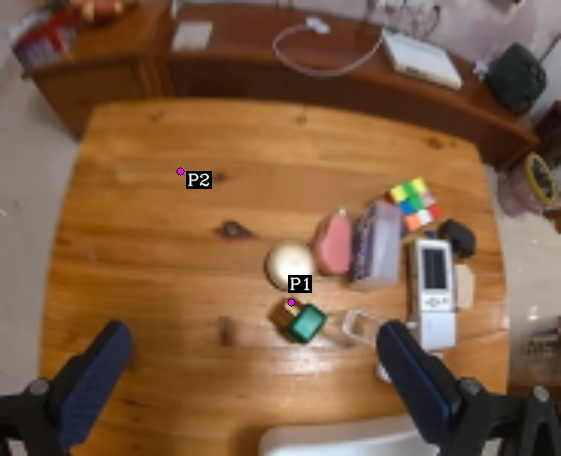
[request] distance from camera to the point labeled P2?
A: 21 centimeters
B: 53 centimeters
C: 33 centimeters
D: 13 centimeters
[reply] C
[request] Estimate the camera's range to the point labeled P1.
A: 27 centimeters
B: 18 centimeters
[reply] A
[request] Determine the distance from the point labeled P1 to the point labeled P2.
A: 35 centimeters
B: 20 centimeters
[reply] B
